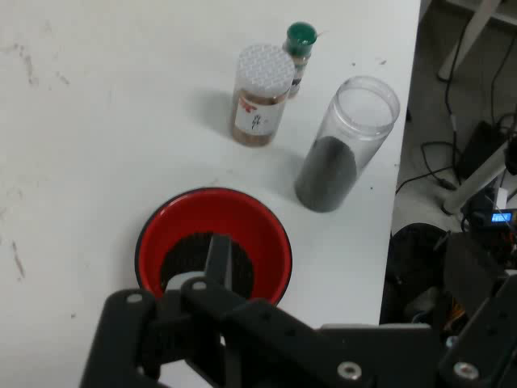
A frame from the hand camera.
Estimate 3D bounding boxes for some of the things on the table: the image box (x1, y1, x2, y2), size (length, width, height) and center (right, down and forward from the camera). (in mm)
1. clear plastic jar: [295, 77, 400, 212], [60, 59, 177], [87, -42, 528] mm
2. spice jar with white lid: [231, 44, 295, 146], [62, 60, 118], [0, -110, 583] mm
3. red bowl: [135, 188, 292, 304], [151, 113, 59], [-46, 59, 520] mm

